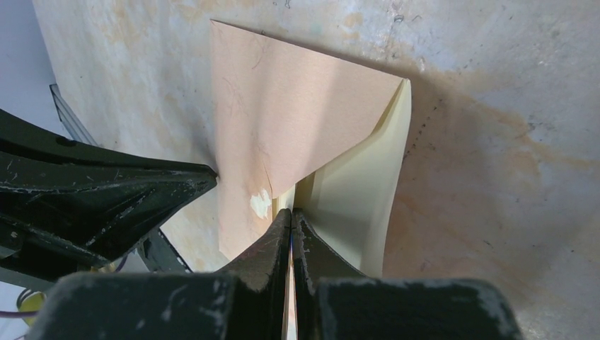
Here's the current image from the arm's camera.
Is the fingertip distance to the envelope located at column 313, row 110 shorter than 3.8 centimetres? no
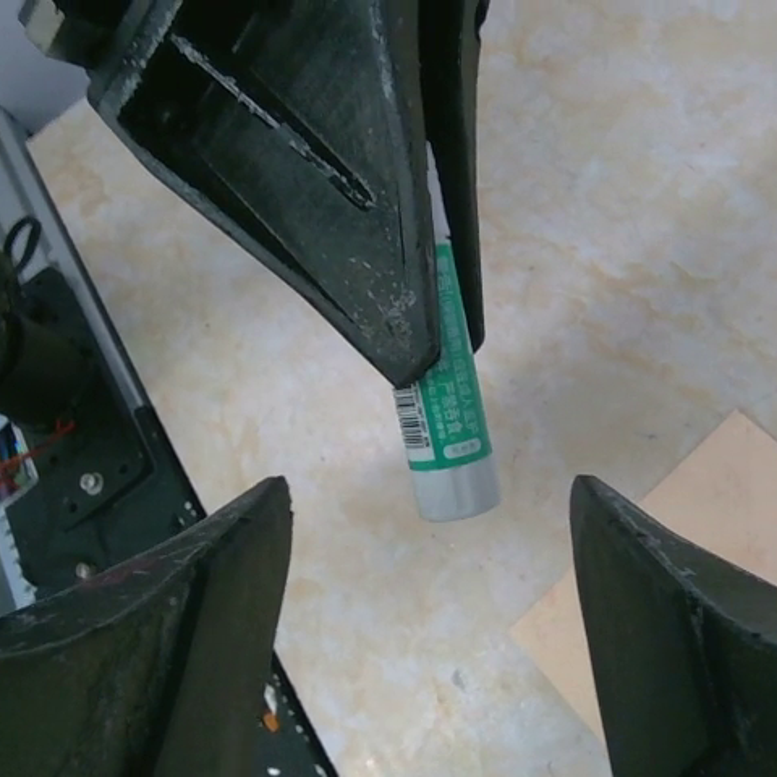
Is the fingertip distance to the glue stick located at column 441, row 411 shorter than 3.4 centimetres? yes
